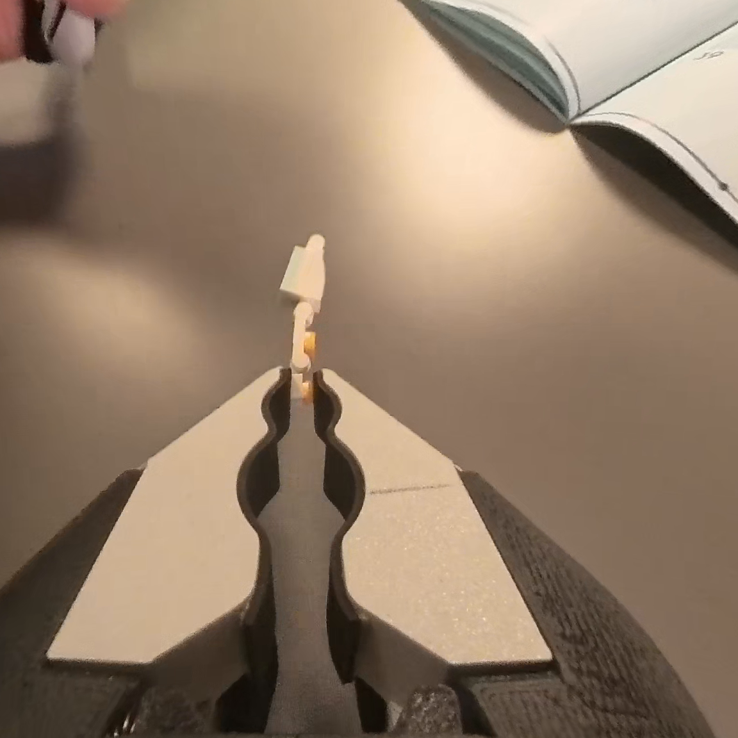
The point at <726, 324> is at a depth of 7.9 in.
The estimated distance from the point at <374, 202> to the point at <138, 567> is 7.3 in.
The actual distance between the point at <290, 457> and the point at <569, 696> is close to 4.8 in.
